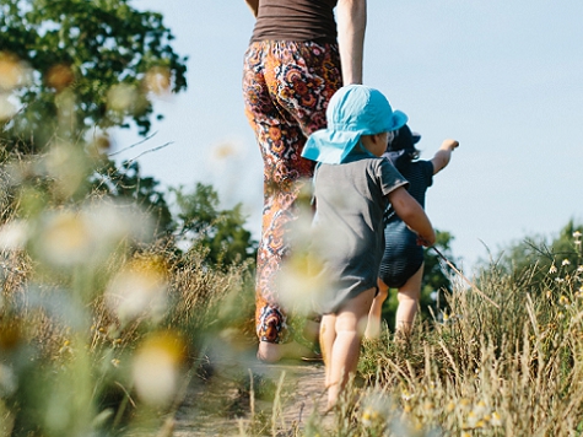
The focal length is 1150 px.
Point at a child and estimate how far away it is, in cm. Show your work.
Position in the image: (356, 220)
Endpoints: (334, 405), (363, 85)
Size in pixels = sqrt((363 - 334)^2 + (405 - 85)^2) = 321 px
Actual size ≈ 86.3 cm
Distance = focal length * actual size / size in pixels = 1150 * 86.3 / 321 = 309.2 cm
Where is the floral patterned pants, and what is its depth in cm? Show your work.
Position in the image: (282, 139)
Endpoints: (263, 340), (296, 41)
Size in pixels = sqrt((296 - 263)^2 + (340 - 41)^2) = 301 px
Actual size ≈ 91.3 cm
Distance = focal length * actual size / size in pixels = 1150 * 91.3 / 301 = 348.8 cm
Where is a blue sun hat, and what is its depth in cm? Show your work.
Position in the image: (351, 124)
Endpoints: (306, 157), (387, 96)
Size in pixels = sqrt((387 - 306)^2 + (157 - 96)^2) = 101 px
Actual size ≈ 27.9 cm
Distance = focal length * actual size / size in pixels = 1150 * 27.9 / 101 = 317.7 cm
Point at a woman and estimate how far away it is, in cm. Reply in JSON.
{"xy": [312, 36], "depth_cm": 343.1}
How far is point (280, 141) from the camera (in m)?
3.524
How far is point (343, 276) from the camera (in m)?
2.986
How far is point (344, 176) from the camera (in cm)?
311.8
